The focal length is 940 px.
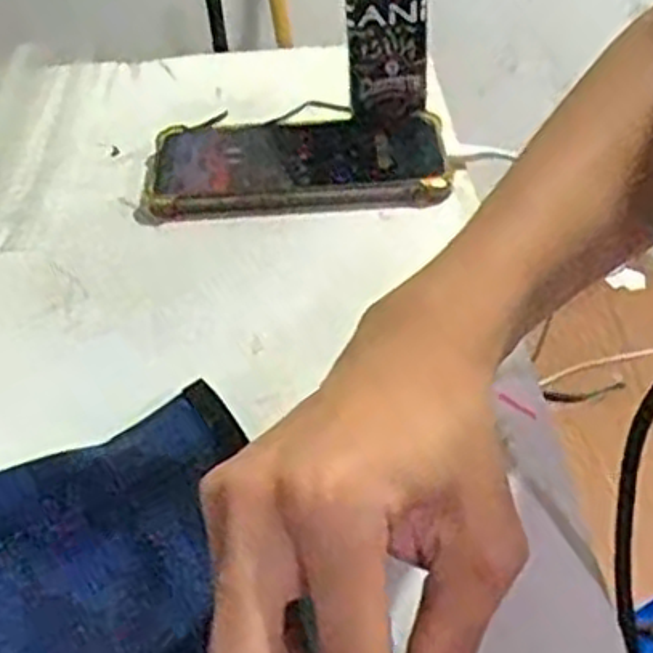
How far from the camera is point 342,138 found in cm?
54.2

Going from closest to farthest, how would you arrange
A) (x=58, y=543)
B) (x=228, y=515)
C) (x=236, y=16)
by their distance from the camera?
(x=228, y=515), (x=58, y=543), (x=236, y=16)

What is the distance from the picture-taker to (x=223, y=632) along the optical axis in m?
0.23

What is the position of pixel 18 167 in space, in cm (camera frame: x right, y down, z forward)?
(-17.9, -9.2, 54.5)

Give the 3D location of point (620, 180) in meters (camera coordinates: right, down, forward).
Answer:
(0.106, -0.053, 0.342)

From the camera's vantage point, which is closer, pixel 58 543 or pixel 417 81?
pixel 58 543

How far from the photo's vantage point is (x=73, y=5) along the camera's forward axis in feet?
4.88

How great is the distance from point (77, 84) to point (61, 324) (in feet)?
0.81

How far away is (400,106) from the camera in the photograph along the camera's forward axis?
0.55 m

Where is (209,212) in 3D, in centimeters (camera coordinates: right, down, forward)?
(-6.3, -6.1, 50.5)

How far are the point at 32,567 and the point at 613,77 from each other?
290 mm

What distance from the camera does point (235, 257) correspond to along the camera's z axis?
47.8 centimetres

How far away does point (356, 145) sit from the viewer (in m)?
0.54

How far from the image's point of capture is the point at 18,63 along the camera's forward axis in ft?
2.15

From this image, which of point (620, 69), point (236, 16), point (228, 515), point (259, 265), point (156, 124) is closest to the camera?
point (228, 515)

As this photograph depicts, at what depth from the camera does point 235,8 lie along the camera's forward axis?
175.4 cm

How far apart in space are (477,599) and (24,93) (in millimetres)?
496

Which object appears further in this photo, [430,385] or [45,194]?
[45,194]

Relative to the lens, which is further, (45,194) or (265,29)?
(265,29)

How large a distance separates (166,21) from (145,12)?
70 millimetres

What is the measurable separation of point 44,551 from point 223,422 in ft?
0.26

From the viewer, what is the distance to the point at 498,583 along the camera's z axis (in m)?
0.25

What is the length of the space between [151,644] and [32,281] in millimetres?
229
